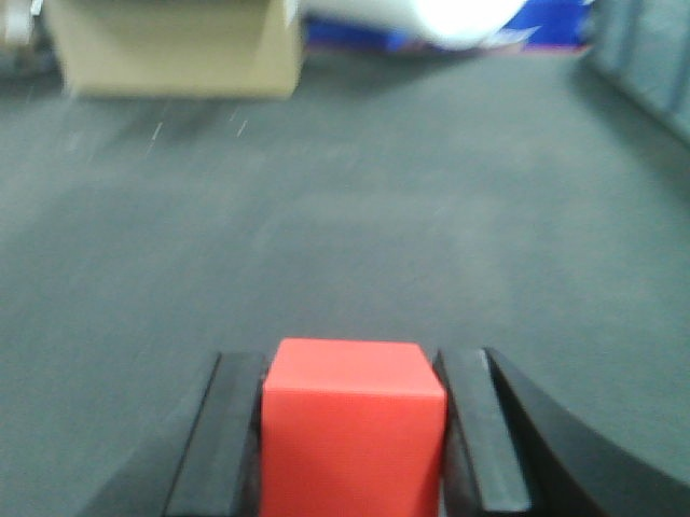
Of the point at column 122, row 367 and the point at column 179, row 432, the point at column 179, row 432 is higher.
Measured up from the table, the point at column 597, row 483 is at 11.9 inches.
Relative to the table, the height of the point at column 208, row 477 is 11.7 inches.
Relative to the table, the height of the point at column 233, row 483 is 11.7 inches.
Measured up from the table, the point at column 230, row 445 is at 11.6 inches.
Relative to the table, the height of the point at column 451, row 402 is 11.4 inches.
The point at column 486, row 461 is 11.5 inches above the table.
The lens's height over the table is 14.5 inches.
